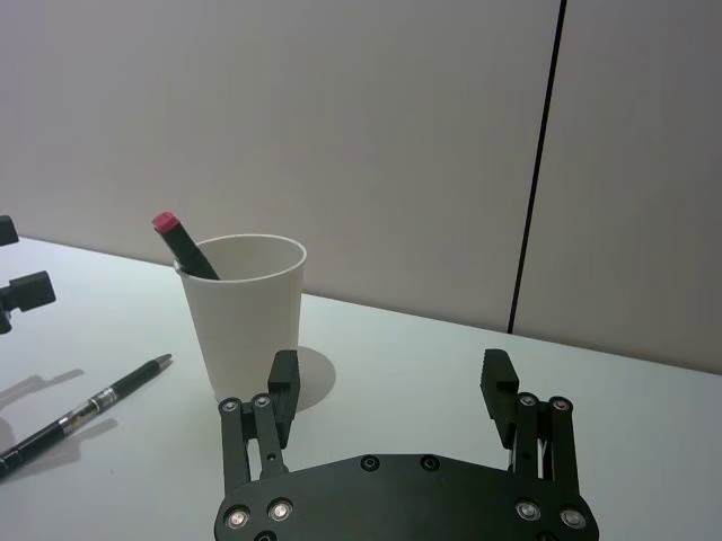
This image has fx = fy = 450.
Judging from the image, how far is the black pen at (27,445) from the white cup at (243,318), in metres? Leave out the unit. 0.161
